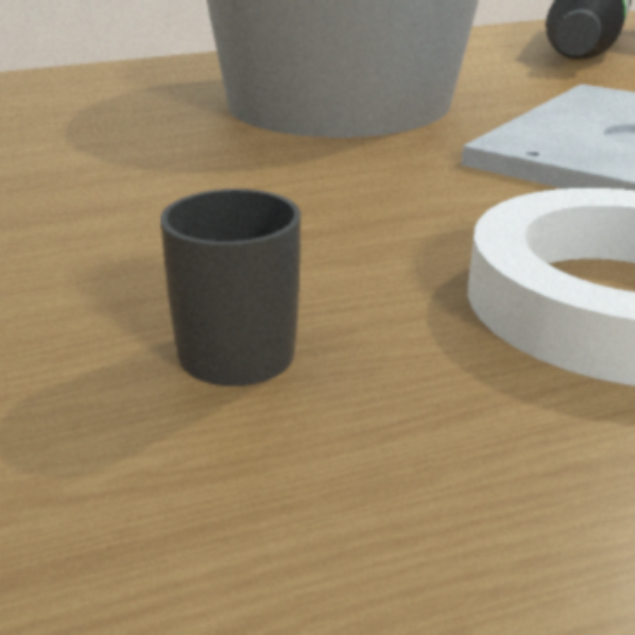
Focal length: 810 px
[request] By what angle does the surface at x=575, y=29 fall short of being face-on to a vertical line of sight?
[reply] 90 deg.
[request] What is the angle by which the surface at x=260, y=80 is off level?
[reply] 80 deg.
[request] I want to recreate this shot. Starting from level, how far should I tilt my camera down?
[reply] 30 deg.
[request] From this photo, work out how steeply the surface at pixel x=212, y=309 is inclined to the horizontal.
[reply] 89 deg.
